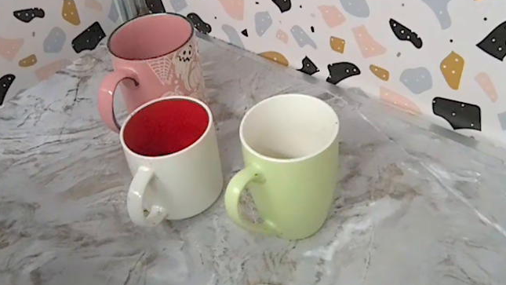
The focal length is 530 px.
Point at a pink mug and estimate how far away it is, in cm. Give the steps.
Pixel: (170, 67)
Edge pixels: (101, 83), (197, 49)
Size in the image = sqrt((197 - 101)^2 + (83 - 49)^2) = 102 px
Real size ≈ 9.5 cm
Depth = focal length * real size / size in the image = 530 * 9.5 / 102 = 49.4 cm
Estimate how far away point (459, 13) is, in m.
0.53
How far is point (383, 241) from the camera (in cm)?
47.5
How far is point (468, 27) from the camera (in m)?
0.53
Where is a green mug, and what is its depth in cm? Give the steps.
Pixel: (290, 126)
Edge pixels: (243, 155), (338, 176)
Size in the image = sqrt((338 - 243)^2 + (176 - 155)^2) = 97 px
Real size ≈ 8.0 cm
Depth = focal length * real size / size in the image = 530 * 8.0 / 97 = 43.7 cm
